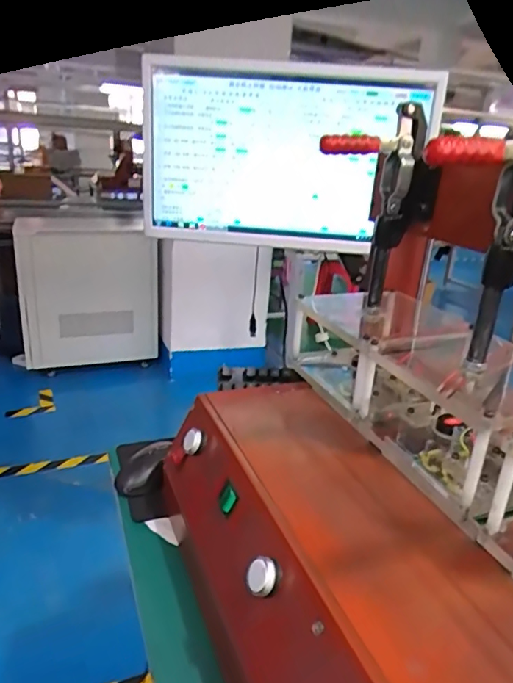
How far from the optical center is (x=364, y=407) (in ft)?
1.637

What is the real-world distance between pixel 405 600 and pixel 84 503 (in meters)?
1.734

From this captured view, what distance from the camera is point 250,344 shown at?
2701 millimetres

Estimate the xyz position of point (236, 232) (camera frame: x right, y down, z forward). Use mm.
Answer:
(-32, -171, 802)

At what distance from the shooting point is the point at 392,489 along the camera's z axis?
1.542 ft

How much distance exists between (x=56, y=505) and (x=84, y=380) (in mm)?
1052

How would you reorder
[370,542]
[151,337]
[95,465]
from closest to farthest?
[370,542], [95,465], [151,337]

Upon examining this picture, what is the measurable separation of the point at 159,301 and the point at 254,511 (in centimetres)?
216.9

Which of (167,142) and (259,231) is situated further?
(259,231)

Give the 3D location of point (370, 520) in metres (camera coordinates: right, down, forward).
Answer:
(0.095, 0.149, 0.428)

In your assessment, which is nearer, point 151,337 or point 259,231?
point 259,231

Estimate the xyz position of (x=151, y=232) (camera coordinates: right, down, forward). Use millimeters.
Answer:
(-172, -179, 840)

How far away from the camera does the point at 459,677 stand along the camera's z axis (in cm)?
30.5

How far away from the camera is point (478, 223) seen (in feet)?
1.586

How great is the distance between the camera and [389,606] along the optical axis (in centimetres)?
34.9

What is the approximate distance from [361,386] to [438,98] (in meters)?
0.443

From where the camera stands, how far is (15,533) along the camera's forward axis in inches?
68.20

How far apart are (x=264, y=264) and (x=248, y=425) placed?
162.8 cm

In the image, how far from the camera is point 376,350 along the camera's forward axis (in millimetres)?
476

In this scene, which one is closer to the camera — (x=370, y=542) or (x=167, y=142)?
(x=370, y=542)

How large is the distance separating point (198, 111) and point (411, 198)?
1.148 ft

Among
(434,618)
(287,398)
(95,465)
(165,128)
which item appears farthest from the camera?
(95,465)

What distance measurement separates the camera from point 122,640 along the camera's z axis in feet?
4.505
